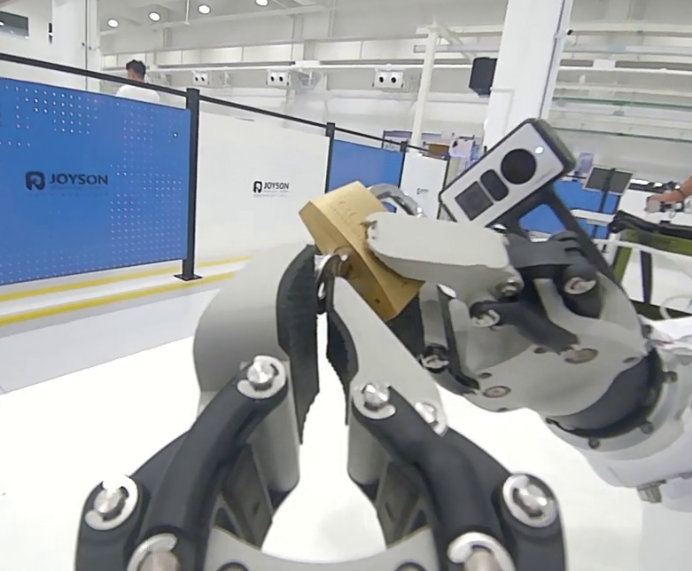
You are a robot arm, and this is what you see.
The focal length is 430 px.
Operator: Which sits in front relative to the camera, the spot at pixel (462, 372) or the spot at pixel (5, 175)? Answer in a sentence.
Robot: Measured from the camera, the closer of the spot at pixel (462, 372) and the spot at pixel (5, 175) is the spot at pixel (462, 372).
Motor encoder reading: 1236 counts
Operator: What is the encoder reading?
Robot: 1236 counts
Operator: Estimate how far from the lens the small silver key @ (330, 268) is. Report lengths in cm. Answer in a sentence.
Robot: Looking through the camera, the small silver key @ (330, 268) is about 14 cm away.
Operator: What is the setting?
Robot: It is a bright, white indoor industrial space with blue and white partition panels.
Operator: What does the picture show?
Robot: Two robot grippers work on a brass padlock, one holding the lock and the other at its keyhole, in a bright industrial hall.
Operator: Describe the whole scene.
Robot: In the foreground, a grey and black gripper reaches toward a brass padlock held by another robot gripper on the right. Behind them are blue and white panels marked JOYSON, with yellow lines on the floor. A person with dark hair is partly visible behind the panels, and someone's hand shows at the right edge.
